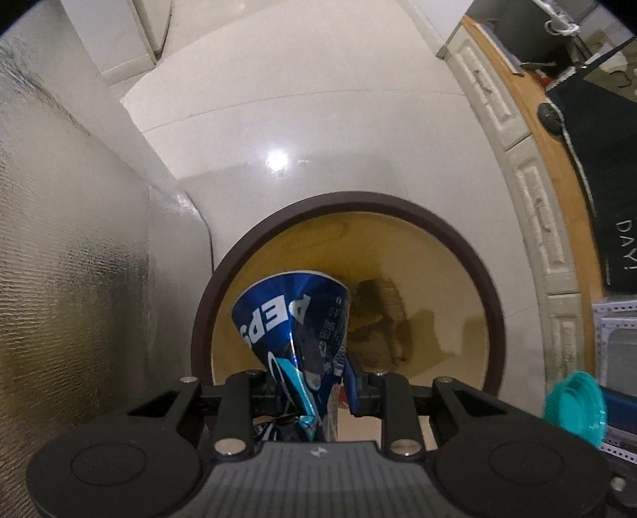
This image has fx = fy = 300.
Q: dist the spot at pixel <280, 232> to the spot at pixel <310, 501>?
A) 32.8 inches
B) 15.3 inches
C) 70.1 inches
D) 7.2 inches
A: D)
Q: what depth is the spot at pixel <280, 232> at
A) 5.1 inches
B) 8.1 inches
C) 13.0 inches
A: B)
Q: How far is the spot at pixel <371, 384> from where the picture was taken?
A) 4.3 inches
B) 2.2 inches
A: A)
Q: is the spot at pixel <86, 352> closer than 3.4 inches to the camera
A) No
B) Yes
A: A)
